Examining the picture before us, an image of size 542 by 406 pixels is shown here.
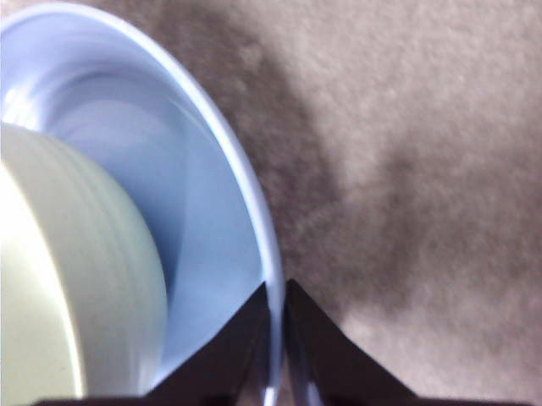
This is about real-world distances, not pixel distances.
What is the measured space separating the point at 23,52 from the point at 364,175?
0.14 m

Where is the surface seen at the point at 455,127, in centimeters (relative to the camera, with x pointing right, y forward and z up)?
(4.7, 10.1, 2.0)

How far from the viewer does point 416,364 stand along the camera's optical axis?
114 mm

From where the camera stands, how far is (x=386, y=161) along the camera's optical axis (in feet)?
0.36

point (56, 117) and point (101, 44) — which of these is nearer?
point (101, 44)

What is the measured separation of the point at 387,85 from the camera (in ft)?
0.35

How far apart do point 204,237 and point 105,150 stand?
6.0 centimetres

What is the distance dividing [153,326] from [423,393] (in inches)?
3.22

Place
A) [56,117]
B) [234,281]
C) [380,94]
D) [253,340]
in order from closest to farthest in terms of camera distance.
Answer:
[253,340], [380,94], [234,281], [56,117]

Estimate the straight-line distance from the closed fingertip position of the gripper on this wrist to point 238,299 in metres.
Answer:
0.02

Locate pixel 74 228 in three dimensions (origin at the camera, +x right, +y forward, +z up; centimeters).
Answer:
(-4.8, 9.1, -0.6)

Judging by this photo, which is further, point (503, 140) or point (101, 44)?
point (101, 44)

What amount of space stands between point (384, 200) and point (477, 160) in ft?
0.09

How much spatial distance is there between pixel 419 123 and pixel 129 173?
110mm

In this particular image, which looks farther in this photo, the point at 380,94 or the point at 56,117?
the point at 56,117

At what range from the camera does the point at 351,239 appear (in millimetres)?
119

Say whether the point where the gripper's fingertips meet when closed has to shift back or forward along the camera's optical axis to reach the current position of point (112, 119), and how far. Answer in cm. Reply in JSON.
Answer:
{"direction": "forward", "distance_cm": 3.2}

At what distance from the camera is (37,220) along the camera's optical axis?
0.278 ft

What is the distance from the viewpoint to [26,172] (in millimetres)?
91

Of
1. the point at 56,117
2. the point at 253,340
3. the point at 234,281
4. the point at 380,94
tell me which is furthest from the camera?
the point at 56,117

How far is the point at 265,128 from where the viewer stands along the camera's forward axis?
0.416 feet

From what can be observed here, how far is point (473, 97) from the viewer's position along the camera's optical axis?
0.320 feet

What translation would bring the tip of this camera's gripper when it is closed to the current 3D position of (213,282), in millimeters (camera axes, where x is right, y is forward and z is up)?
(-24, 15, 0)

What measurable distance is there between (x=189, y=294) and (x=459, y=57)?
11.8cm

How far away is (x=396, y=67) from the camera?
0.347 feet

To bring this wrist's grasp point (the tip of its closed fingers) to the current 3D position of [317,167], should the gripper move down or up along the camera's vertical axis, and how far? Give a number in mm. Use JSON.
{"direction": "up", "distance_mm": 41}

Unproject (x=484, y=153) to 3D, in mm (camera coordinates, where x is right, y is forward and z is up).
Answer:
(53, 98, 12)
